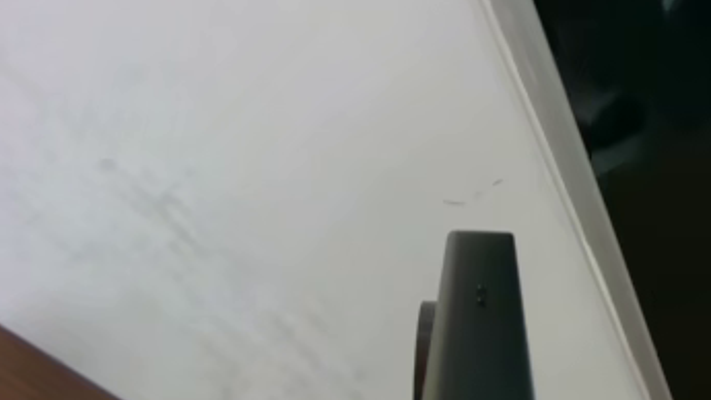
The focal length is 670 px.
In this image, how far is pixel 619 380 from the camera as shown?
0.55m

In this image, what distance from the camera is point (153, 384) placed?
0.51 meters

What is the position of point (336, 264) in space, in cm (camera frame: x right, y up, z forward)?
(-1.1, -4.2, 43.9)

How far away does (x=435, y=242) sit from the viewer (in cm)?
42.9

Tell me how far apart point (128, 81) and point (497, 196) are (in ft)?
0.69

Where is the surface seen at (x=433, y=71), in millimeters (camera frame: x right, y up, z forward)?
(42, 66, 352)

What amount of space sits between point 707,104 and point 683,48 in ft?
0.17

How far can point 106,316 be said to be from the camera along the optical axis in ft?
1.50

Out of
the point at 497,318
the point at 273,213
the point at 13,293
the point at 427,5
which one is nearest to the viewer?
the point at 497,318

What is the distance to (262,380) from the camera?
0.51 meters

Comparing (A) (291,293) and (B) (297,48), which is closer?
(B) (297,48)

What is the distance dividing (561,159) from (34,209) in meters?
0.30

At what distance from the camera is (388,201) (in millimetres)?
406

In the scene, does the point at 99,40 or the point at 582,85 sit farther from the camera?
the point at 582,85

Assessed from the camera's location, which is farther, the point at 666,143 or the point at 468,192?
the point at 666,143

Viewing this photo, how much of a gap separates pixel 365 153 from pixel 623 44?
0.18 m

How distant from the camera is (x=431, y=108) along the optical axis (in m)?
0.37

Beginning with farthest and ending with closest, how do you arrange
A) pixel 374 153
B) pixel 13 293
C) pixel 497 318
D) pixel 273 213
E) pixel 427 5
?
1. pixel 13 293
2. pixel 273 213
3. pixel 374 153
4. pixel 427 5
5. pixel 497 318

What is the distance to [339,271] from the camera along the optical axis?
442 mm

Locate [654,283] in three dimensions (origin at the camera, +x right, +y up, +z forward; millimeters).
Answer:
(257, -71, 543)

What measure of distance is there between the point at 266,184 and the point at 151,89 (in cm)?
7.8

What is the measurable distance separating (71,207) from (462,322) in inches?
13.65

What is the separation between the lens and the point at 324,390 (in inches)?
20.76
